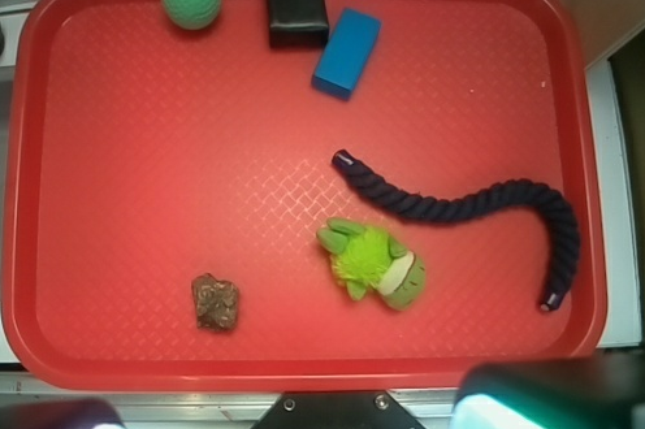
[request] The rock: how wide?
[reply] 3 cm
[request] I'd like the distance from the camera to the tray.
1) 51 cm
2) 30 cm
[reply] 2) 30 cm
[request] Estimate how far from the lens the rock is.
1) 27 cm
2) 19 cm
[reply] 1) 27 cm
